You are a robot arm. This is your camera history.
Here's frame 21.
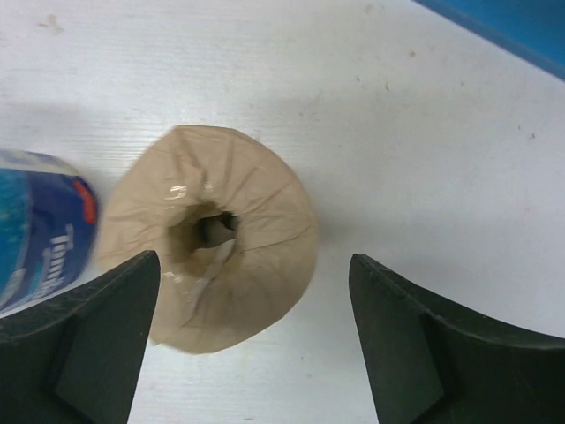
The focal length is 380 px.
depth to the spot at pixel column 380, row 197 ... 29 cm
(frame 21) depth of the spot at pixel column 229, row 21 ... 28 cm
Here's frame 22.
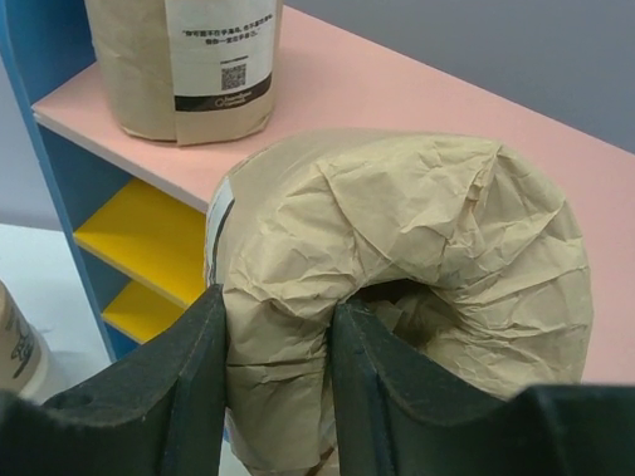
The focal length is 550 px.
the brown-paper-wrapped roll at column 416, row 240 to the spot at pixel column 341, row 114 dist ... 25 cm
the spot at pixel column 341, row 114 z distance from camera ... 36 cm
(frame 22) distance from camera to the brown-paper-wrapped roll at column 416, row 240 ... 12 cm
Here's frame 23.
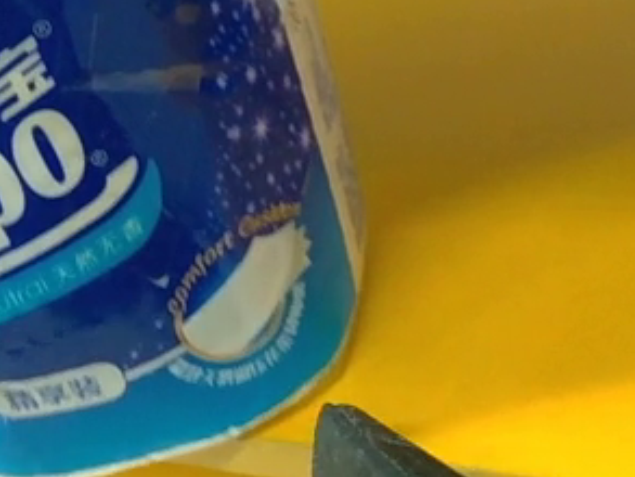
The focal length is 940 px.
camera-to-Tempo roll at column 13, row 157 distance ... 12 cm
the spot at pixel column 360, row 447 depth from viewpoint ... 12 cm
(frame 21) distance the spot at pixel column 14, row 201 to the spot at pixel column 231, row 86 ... 16 cm
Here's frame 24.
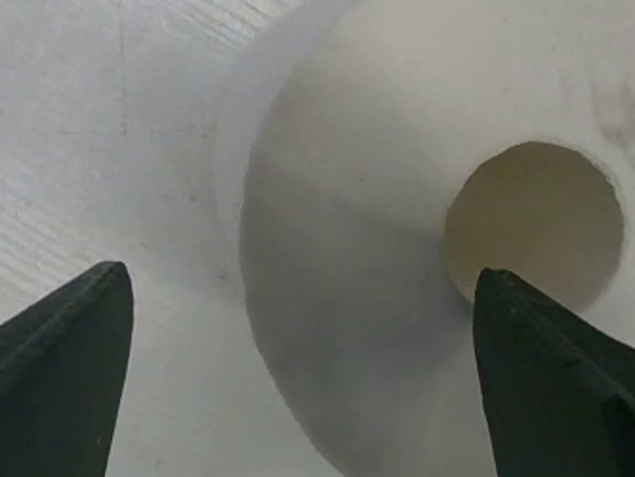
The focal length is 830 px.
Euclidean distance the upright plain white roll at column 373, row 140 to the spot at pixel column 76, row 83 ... 12 cm
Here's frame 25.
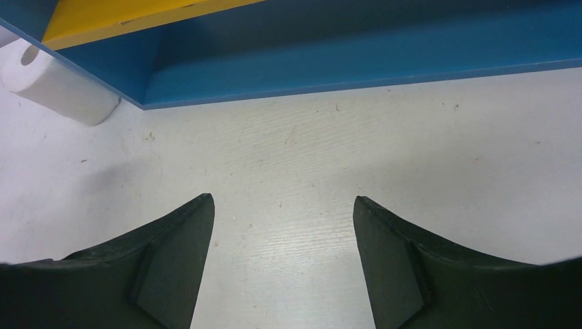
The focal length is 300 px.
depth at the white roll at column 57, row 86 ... 38 cm
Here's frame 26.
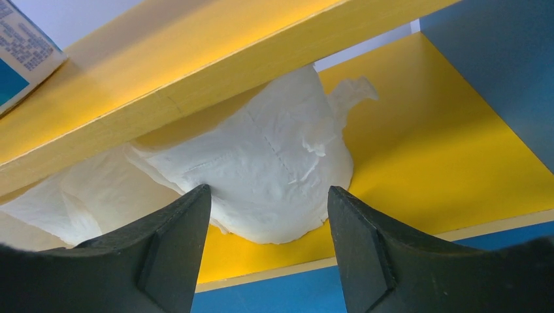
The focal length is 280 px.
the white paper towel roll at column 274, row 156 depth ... 14 cm
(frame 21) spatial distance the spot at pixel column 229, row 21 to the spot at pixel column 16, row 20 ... 16 cm
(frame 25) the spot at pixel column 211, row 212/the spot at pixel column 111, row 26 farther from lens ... the spot at pixel column 111, row 26
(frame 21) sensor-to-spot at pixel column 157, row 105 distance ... 28 cm
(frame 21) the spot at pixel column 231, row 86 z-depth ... 28 cm
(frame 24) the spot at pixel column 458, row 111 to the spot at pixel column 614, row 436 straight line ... 8 cm
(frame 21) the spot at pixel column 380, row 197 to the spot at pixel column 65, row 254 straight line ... 22 cm
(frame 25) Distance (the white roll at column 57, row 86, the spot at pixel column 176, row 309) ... 41 cm
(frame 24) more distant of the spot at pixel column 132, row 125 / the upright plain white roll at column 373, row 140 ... the spot at pixel column 132, row 125
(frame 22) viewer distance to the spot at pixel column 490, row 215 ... 13 cm
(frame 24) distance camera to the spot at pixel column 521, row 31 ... 14 cm
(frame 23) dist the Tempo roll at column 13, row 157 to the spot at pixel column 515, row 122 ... 13 cm
